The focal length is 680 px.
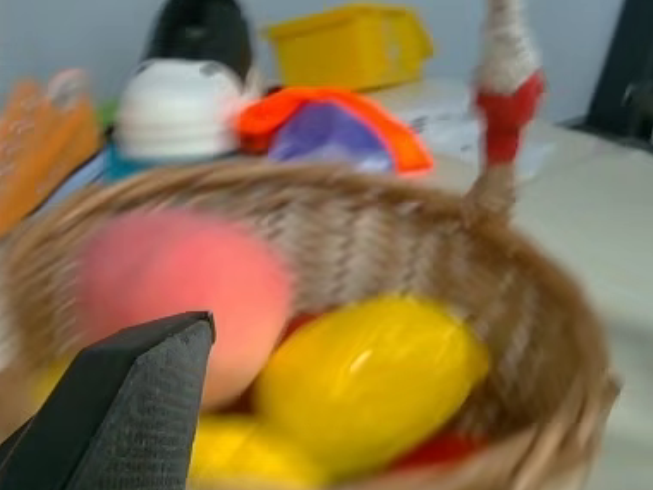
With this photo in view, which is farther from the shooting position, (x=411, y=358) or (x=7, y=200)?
(x=7, y=200)

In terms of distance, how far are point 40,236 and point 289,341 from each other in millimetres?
86

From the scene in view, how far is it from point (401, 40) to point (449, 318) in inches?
23.38

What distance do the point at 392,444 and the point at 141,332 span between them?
13.0 cm

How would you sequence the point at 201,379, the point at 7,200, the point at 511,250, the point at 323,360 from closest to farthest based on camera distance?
the point at 201,379 → the point at 323,360 → the point at 511,250 → the point at 7,200

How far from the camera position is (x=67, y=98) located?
0.472 meters

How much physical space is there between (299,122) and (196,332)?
0.429 metres

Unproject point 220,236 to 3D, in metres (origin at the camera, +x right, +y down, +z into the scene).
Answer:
(-0.033, -0.003, 0.222)

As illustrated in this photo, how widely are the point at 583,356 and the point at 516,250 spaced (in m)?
0.069

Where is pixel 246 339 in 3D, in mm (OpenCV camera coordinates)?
(-24, 29, 209)

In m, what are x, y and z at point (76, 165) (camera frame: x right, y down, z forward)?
(-0.169, -0.053, 0.480)

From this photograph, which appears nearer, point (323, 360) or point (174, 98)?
point (323, 360)

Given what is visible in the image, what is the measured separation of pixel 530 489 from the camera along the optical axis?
15.7 cm

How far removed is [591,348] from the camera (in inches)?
7.67

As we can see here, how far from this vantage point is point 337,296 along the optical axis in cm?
30.8

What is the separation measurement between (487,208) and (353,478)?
11.9 centimetres

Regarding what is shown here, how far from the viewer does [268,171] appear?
28.6cm

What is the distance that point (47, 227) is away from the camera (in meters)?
0.227

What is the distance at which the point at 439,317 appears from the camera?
218mm

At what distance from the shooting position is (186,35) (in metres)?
0.617

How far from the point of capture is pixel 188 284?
207 mm

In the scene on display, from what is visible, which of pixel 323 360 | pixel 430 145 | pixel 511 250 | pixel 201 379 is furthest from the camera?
pixel 430 145
